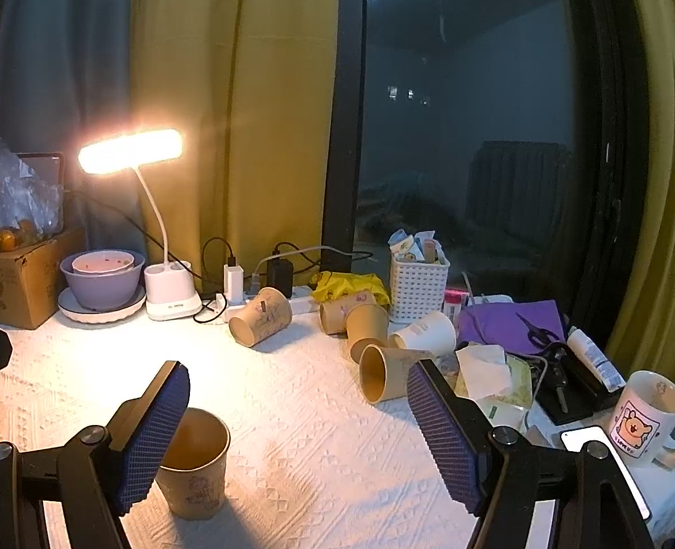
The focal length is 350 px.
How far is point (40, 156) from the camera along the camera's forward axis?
19.18 inches

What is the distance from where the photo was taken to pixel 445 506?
262 millimetres

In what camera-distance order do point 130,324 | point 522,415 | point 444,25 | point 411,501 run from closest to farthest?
point 411,501, point 522,415, point 130,324, point 444,25

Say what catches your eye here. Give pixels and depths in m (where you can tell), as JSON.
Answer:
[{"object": "white mug", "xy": [651, 424]}, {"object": "white woven basket", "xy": [418, 287], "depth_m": 0.610}]

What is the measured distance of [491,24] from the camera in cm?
71.6

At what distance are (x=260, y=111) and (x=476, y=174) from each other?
22.04 inches

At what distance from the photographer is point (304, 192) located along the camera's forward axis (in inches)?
24.41

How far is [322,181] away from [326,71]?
0.201 m

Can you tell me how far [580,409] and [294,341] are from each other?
1.465 feet

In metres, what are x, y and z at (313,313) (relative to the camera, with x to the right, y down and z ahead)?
(-0.045, 0.072, 0.650)

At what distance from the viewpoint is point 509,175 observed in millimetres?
866

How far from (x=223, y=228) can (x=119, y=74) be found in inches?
13.88

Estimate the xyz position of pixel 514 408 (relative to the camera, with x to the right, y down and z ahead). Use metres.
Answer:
(0.205, 0.150, 0.341)

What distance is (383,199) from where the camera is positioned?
0.732 m

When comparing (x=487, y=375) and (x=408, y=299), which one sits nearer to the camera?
(x=487, y=375)

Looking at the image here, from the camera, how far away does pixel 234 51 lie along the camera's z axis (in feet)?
1.607

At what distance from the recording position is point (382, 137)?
0.688 metres

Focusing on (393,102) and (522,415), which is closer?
(522,415)
